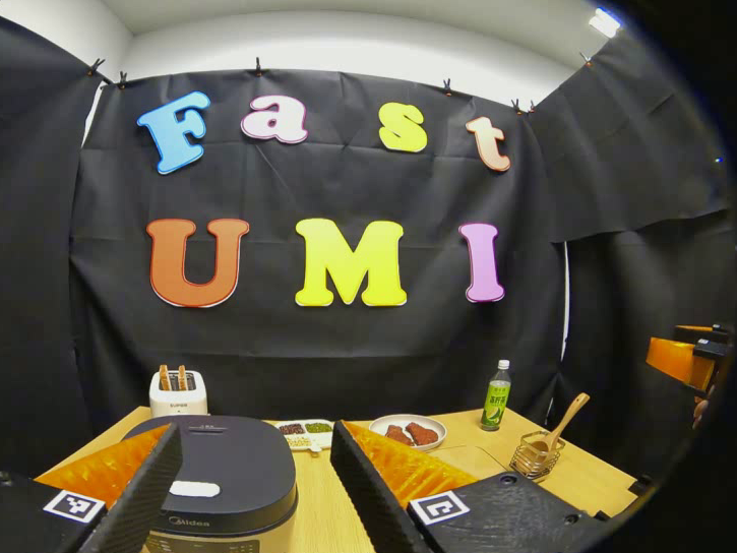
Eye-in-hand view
Operator: Find the distance between pixel (456, 109) and the camera. Answer in cm. Roughly is fine. Just the number.
Robot: 117
Operator: Who's closer to the camera, pixel (69, 275) or pixel (482, 99)?
Robot: pixel (69, 275)
Operator: How far off is pixel (150, 486) from pixel (158, 146), in cm? Roughly is fine. Just the number.
Robot: 113
Operator: Pixel (150, 486): more than 4.9 cm from the lens or not? (yes/no)
Robot: yes
Operator: What distance is pixel (140, 261) from the camera at, in cm? Roughly is fine. Just the number.
Robot: 79
